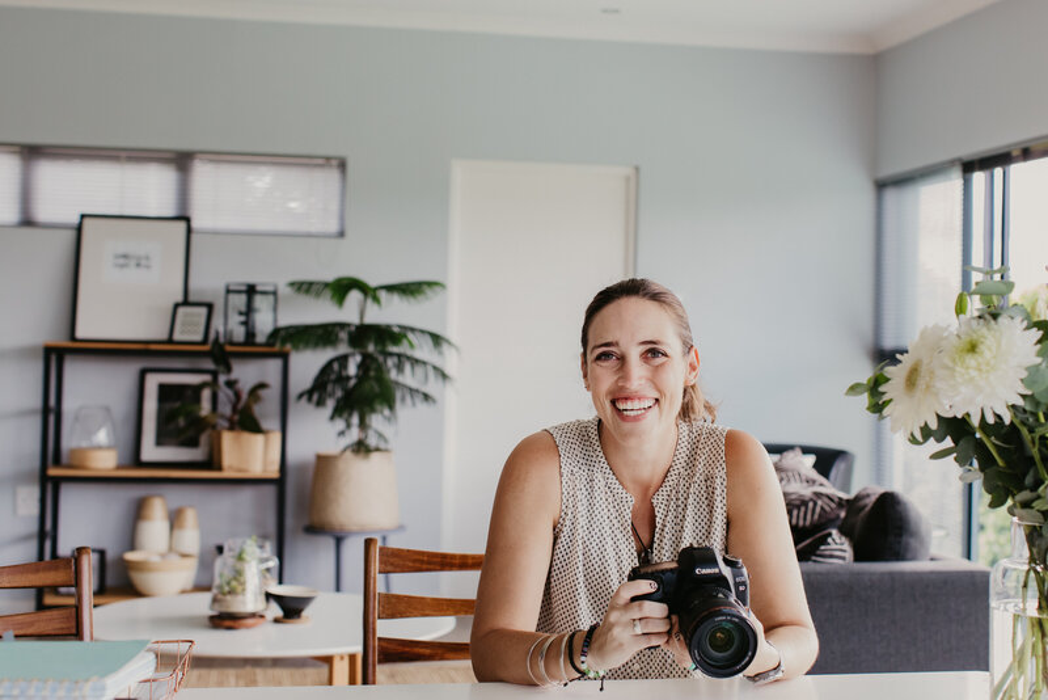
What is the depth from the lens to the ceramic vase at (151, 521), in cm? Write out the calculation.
Opposite edges: (154, 495), (151, 552)
Real size across the line of sight ≈ 23.7 cm
Size in pixels = √((154 - 151)² + (552 - 495)²) = 57 px
Focal length ≈ 1040 px
Depth = focal length × real size / size in pixels = 1040 × 23.7 / 57 = 432.4 cm
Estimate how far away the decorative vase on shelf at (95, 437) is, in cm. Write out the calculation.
Opposite edges: (92, 405), (92, 469)
Real size across the line of sight ≈ 26.7 cm
Size in pixels = 469 - 405 = 64 px
Depth = focal length × real size / size in pixels = 1040 × 26.7 / 64 = 433.9 cm
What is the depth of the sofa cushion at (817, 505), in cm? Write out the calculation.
Opposite edges: (798, 448), (827, 562)
Real size across the line of sight ≈ 33.8 cm
Size in pixels = √((827 - 798)² + (562 - 448)²) = 118 px
Depth = focal length × real size / size in pixels = 1040 × 33.8 / 118 = 297.9 cm
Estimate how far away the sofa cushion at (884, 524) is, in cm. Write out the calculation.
Opposite edges: (839, 528), (929, 528)
Real size across the line of sight ≈ 24.5 cm
Size in pixels = 929 - 839 = 90 px
Depth = focal length × real size / size in pixels = 1040 × 24.5 / 90 = 283.1 cm
